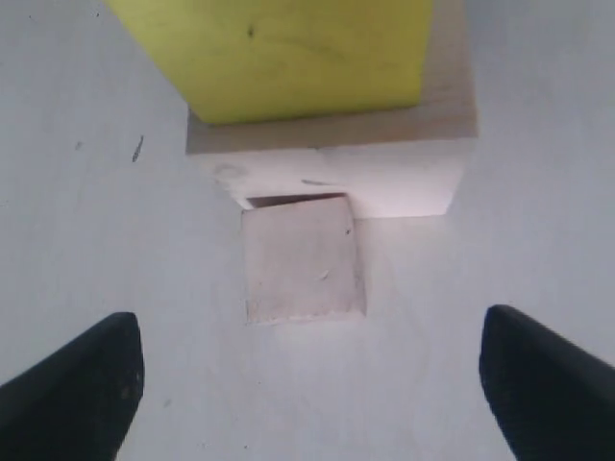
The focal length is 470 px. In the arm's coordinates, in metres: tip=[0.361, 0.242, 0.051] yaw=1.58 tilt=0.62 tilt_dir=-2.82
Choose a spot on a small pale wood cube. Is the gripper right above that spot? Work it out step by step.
Small pale wood cube: pixel (302, 254)
Spot straight below the gripper: (345, 336)
Gap right in the image: about -0.011 m
Gap up in the image: about 0.028 m
Image right, in the arm's axes = (cos(yaw), sin(yaw)) = (cos(1.58), sin(1.58)) = (-0.009, 1.000)
Image up, in the arm's axes = (-sin(yaw), cos(yaw)) = (-1.000, -0.009)
Move = gap right * image right + gap up * image up = -0.011 * (-0.009, 1.000) + 0.028 * (-1.000, -0.009) = (-0.028, -0.011) m
Goal = tip + move = (0.361, 0.242) + (-0.028, -0.011) = (0.333, 0.231) m
Length of the move = sqrt((-0.028)^2 + (-0.011)^2) = 0.030 m
Lined up (within 0.02 m)? 0.030 >= 0.02, so no
